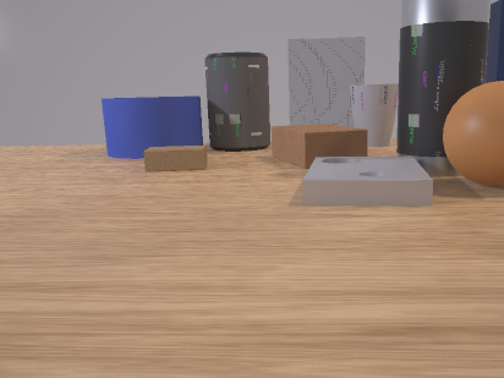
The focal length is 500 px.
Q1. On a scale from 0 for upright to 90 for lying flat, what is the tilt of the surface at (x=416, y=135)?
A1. about 0°

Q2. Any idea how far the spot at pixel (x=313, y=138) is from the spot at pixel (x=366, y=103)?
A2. about 0.164 m

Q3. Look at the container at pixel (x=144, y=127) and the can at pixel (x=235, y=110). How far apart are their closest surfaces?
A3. about 0.008 m

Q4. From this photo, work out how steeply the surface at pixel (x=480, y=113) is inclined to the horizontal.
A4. about 63°

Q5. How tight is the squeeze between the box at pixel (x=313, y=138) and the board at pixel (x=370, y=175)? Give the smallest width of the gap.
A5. about 0.039 m

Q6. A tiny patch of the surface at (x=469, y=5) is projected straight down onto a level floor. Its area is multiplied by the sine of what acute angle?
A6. about 0°

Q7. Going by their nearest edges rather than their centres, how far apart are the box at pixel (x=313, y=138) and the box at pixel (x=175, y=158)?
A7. about 0.073 m

